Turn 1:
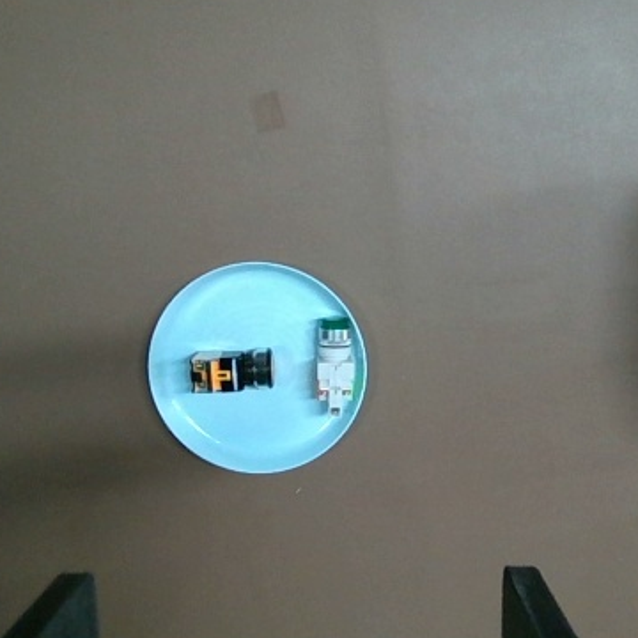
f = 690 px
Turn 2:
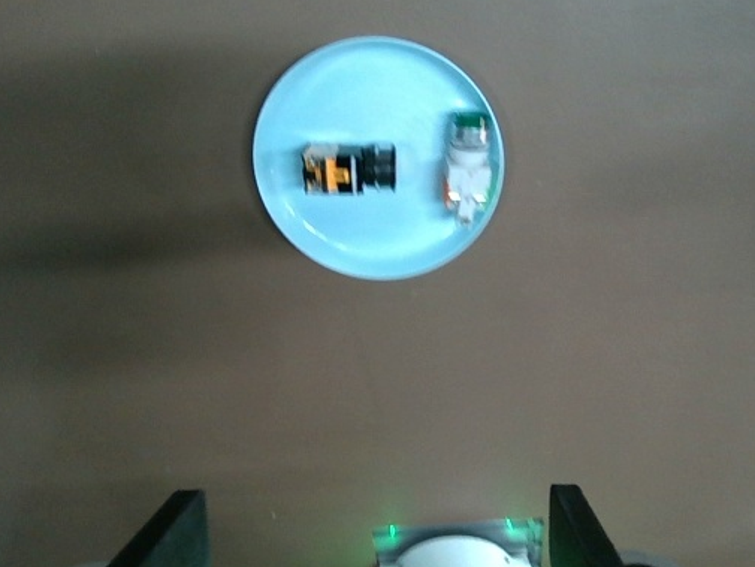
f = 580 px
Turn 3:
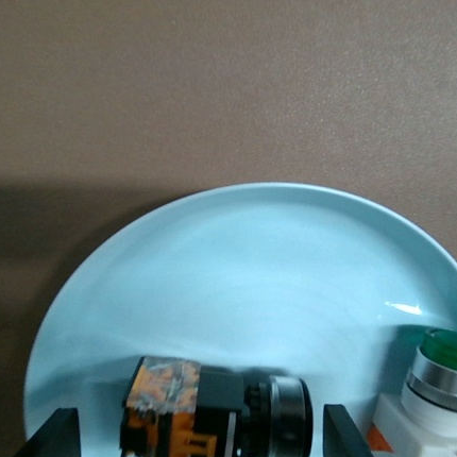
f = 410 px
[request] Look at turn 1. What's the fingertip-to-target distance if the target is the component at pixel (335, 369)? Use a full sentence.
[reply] From the fingertips, the distance to the component at pixel (335, 369) comes to 405 mm.
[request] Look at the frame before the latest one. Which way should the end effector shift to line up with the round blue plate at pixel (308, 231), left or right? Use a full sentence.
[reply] The round blue plate at pixel (308, 231) lies to the gripper's left.
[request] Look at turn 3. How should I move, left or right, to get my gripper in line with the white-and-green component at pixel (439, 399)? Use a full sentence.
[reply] With respect to the fingers, the white-and-green component at pixel (439, 399) is located on the right.
